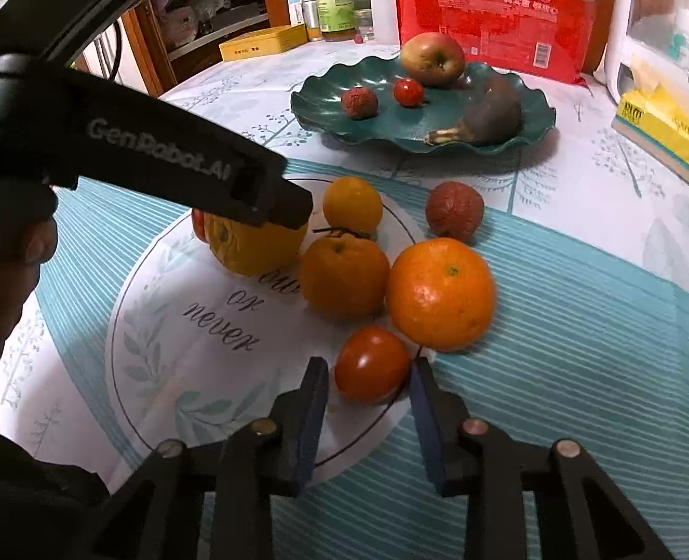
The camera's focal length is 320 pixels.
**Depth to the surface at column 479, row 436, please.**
about 69 mm

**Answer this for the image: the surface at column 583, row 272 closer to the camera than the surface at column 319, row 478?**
no

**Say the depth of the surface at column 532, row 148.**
about 215 mm

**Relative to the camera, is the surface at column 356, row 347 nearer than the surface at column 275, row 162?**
no

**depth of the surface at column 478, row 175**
about 199 mm

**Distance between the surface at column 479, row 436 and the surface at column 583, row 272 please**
about 131 mm

